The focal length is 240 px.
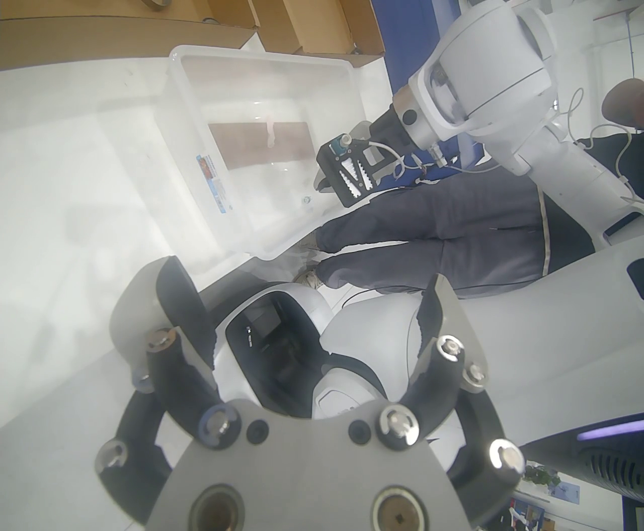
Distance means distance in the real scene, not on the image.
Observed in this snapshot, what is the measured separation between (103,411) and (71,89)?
0.307m

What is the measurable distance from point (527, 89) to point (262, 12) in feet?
1.200

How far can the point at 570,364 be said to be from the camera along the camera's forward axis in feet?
0.872

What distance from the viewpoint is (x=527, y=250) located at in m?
0.589

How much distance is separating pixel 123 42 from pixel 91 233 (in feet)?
0.614

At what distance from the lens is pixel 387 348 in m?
0.383

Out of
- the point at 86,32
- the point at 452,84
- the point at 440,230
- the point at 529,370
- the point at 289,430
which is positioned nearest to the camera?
the point at 289,430

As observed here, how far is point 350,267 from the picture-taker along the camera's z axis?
1.043 meters

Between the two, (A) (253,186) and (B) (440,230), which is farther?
(B) (440,230)

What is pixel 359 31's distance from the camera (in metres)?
0.522

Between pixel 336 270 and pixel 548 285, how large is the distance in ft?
2.663

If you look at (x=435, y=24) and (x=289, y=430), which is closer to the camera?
(x=289, y=430)

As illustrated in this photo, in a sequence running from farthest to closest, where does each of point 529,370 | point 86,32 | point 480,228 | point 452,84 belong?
point 480,228, point 529,370, point 452,84, point 86,32

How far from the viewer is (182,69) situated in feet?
0.604

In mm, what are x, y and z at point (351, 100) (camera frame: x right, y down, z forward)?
(65, -273, 392)

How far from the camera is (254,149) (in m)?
0.352

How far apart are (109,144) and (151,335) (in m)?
0.255

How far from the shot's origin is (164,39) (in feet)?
0.760

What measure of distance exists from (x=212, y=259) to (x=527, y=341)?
1.381 feet

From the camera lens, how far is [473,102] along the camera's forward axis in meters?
0.231

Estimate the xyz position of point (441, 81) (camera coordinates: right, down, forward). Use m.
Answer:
(0.138, -0.196, 0.245)

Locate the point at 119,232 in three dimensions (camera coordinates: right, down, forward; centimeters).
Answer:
(-19.3, -3.3, 23.4)

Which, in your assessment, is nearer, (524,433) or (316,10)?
(524,433)
